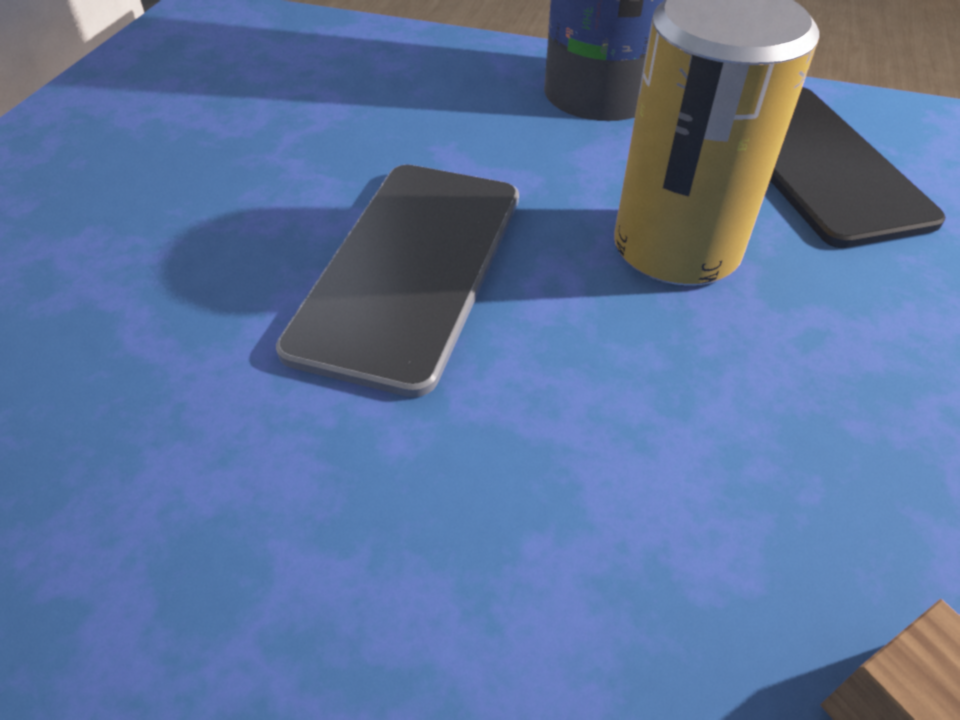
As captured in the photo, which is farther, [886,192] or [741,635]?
[886,192]

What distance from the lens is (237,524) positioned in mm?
286

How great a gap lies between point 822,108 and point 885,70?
6.298 feet

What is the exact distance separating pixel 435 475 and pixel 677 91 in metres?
0.18

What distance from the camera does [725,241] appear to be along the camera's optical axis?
0.35 meters

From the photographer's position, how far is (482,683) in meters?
0.25

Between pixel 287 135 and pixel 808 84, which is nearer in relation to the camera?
pixel 287 135

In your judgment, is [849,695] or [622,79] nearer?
[849,695]

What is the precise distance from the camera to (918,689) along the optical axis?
0.21 meters

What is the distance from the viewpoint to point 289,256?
0.39 m

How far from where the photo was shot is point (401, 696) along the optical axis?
0.24 metres

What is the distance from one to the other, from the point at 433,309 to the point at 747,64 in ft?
0.54

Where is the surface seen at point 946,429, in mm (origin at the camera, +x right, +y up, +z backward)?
(196, -29, -318)

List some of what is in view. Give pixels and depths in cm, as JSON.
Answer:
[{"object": "phone", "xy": [846, 182], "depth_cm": 42.2}]

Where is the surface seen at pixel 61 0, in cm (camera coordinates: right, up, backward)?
(-31.5, 27.0, -56.8)

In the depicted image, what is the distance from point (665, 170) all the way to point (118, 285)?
10.53 inches

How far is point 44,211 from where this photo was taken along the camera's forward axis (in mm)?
413

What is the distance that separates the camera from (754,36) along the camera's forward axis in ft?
0.96
